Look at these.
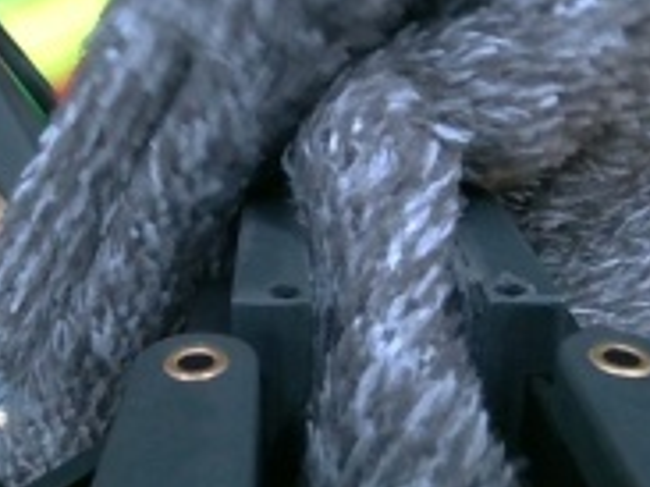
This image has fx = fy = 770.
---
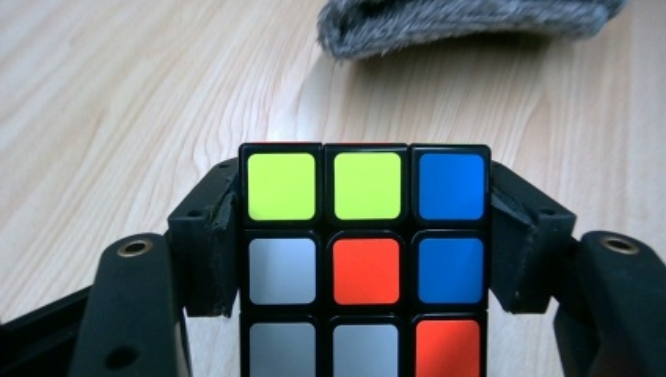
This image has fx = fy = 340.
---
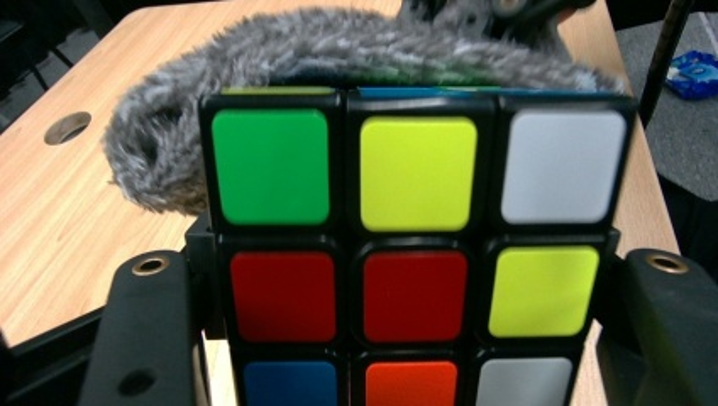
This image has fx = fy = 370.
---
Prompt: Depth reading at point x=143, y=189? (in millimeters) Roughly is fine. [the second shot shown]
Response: about 171 millimeters

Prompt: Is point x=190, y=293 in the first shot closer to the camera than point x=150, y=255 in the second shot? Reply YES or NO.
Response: NO

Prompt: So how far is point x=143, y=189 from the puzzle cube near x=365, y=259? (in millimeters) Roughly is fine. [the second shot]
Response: about 137 millimeters

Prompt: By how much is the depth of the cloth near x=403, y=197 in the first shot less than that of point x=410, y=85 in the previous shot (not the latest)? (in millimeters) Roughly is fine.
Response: 104 millimeters

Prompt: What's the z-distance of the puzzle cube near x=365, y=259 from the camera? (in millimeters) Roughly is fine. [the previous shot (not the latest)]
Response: about 82 millimeters

